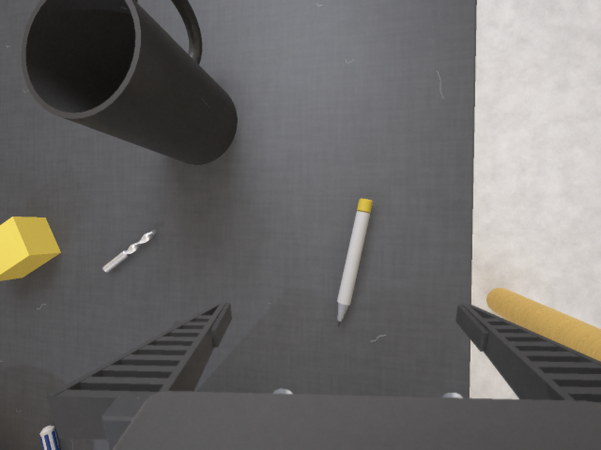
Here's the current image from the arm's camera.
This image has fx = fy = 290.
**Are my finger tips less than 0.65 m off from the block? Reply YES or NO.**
YES.

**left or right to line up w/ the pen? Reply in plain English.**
My answer: right.

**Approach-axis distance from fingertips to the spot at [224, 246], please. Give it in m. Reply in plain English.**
Looks like 0.135 m.

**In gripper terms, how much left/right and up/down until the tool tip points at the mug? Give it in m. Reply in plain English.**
About 0.099 m left and 0.092 m up.

